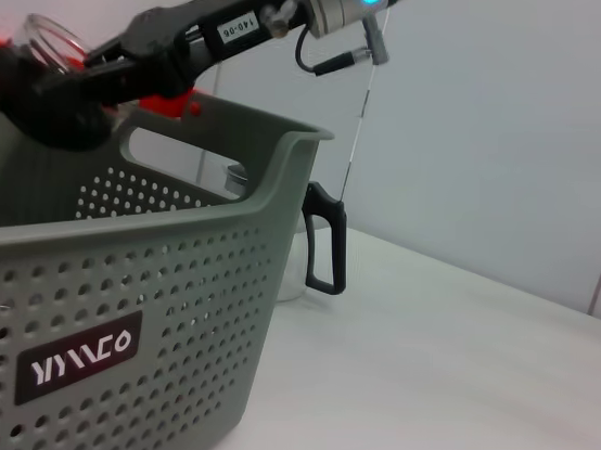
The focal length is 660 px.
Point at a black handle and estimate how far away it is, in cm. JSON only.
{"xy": [320, 204], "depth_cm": 62.4}
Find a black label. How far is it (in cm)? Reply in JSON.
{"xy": [64, 361], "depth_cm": 24.8}
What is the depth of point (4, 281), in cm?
21.6
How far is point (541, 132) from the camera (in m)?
0.892
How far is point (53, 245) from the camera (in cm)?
22.4
